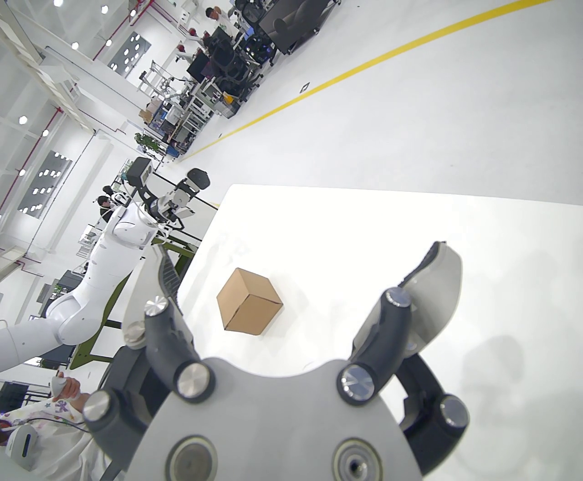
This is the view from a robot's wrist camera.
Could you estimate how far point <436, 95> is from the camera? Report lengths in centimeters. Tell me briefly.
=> 112.2 cm or so.
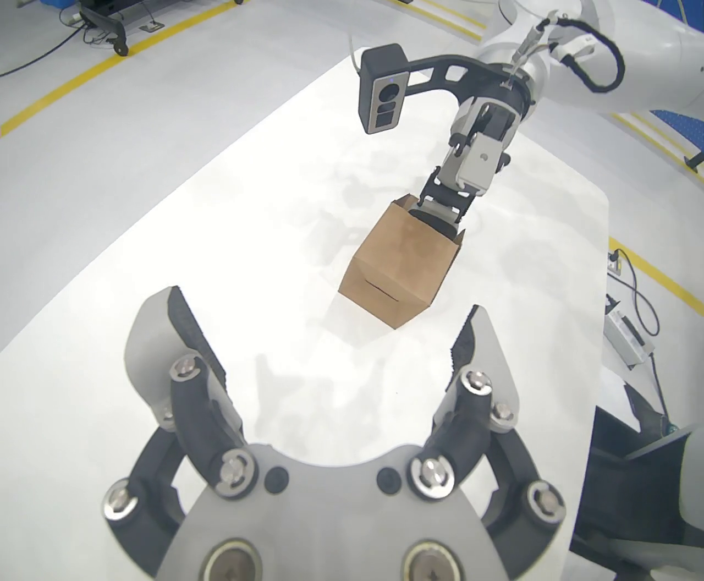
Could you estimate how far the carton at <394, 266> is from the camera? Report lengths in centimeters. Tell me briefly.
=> 23.8 cm or so.
